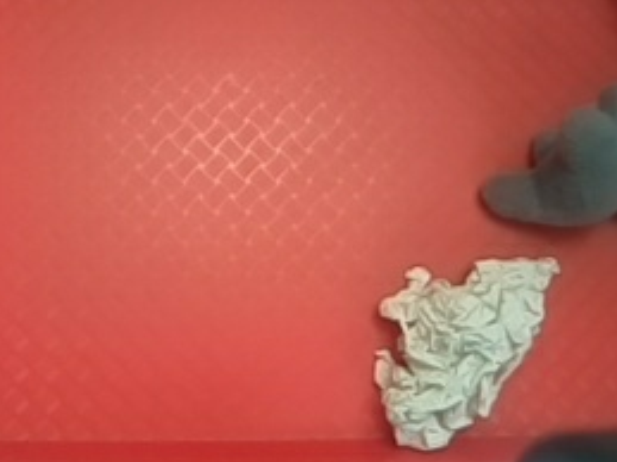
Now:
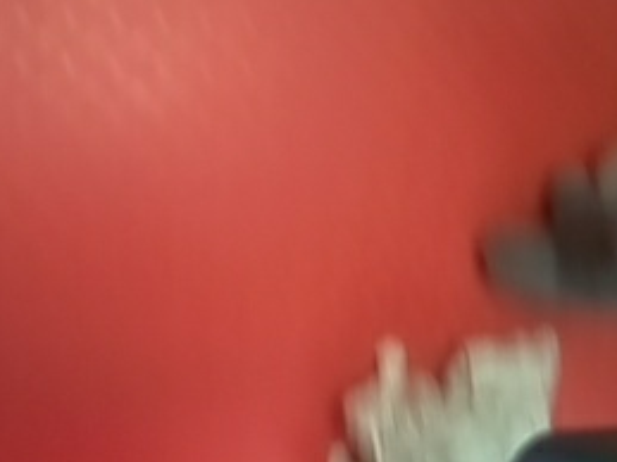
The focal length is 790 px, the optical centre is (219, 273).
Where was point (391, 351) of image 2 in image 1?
[419, 275]
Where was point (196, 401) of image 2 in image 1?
[268, 312]
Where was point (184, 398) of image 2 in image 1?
[259, 310]
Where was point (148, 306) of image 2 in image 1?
[231, 241]
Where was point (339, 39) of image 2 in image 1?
[358, 54]
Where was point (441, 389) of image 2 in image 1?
[460, 299]
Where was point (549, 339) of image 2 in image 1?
[552, 267]
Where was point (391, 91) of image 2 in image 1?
[400, 86]
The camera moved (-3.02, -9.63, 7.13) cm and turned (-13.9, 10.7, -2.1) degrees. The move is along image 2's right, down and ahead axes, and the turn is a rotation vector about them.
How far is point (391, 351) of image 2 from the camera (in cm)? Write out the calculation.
Match in image 1: (419, 275)
Lens distortion: small
Without the rotation = (419, 275) rotated by (13.9, -10.7, 2.1) degrees = (273, 87)
Disparity in y = 87 − 351 = -264 px
Pixels from centre = 87 − 273 = -186 px
Depth = (focal length × move down − pixels from centre × move ahead) / disparity = (790 × (-9.63) − (-186) × 7.13) / (-264) = (-7607.7 − (-1326.18)) / (-264) = -6281.52 / (-264) = 23.8 cm
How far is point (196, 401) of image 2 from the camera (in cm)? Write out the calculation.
Match in image 1: (268, 312)
Lens distortion: small
Without the rotation = (268, 312) rotated by (13.9, -10.7, 2.1) degrees = (121, 117)
Disparity in y = 117 − 401 = -284 px
Pixels from centre = 117 − 273 = -156 px
Depth = (focal length × move down − pixels from centre × move ahead) / disparity = (790 × (-9.63) − (-156) × 7.13) / (-284) = (-7607.7 − (-1112.28)) / (-284) = -6495.42 / (-284) = 22.9 cm
